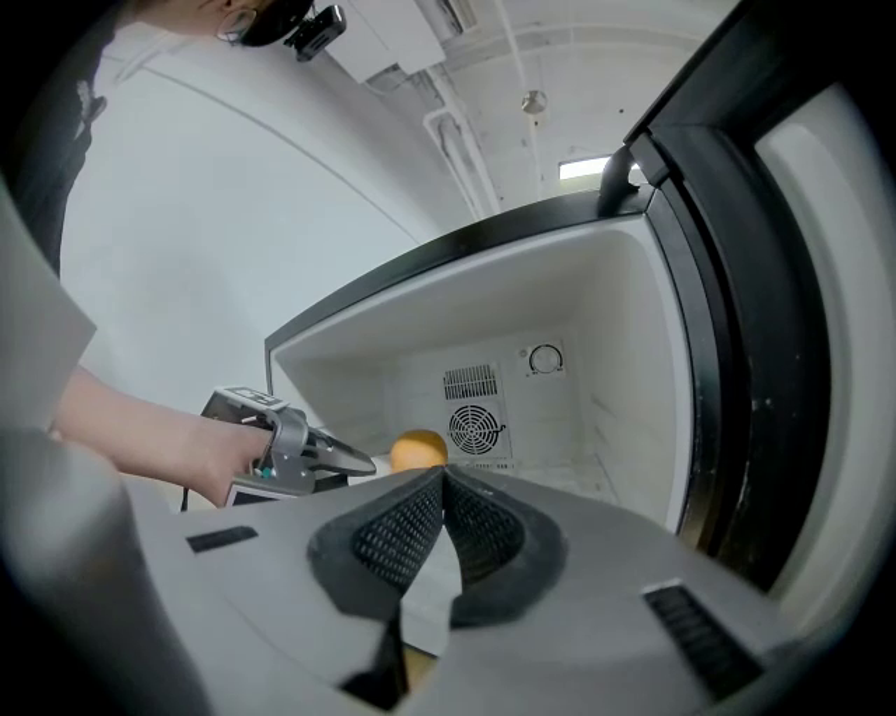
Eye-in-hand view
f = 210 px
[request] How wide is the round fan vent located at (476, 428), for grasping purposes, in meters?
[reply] Roughly 0.080 meters.
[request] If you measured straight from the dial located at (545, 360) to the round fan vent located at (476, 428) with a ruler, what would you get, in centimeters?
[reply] Roughly 14.3 centimeters.
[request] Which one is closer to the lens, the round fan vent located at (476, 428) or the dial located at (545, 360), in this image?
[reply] The dial.
